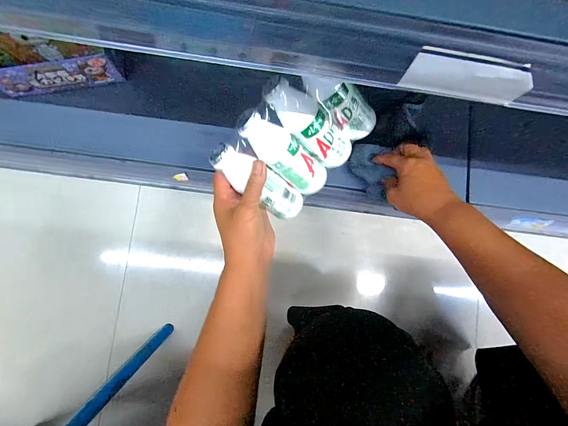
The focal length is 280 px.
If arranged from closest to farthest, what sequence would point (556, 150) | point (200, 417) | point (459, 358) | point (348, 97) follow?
point (200, 417) < point (348, 97) < point (556, 150) < point (459, 358)

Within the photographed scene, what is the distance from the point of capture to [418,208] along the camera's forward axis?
38.5 centimetres

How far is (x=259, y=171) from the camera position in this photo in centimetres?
34.2

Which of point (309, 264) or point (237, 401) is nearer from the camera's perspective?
point (237, 401)

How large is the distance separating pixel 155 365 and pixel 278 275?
315 mm

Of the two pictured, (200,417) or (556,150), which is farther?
(556,150)

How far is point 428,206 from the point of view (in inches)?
14.78

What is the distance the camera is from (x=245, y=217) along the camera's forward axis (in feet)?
1.07

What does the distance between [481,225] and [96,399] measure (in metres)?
0.58

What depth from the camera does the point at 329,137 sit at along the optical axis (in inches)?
14.48

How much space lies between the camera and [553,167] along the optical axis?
59.8cm

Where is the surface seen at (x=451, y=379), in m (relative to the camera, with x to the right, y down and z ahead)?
(0.365, 0.363, 0.629)

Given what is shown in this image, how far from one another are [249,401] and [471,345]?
57.8 cm

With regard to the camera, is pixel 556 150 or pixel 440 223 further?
pixel 556 150

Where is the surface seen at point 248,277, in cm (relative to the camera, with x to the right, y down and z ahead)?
(-4.2, 7.5, 33.4)

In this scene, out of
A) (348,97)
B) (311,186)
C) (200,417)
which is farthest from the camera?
(311,186)

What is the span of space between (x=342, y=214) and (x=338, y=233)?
0.05 metres

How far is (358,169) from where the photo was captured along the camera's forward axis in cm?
48.3

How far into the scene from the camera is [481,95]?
8.98 inches

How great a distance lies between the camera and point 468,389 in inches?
24.38

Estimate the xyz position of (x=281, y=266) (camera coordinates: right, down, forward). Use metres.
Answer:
(-0.006, 0.123, 0.656)

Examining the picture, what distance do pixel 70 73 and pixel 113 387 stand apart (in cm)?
49.1

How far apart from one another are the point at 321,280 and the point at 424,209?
14.20 inches
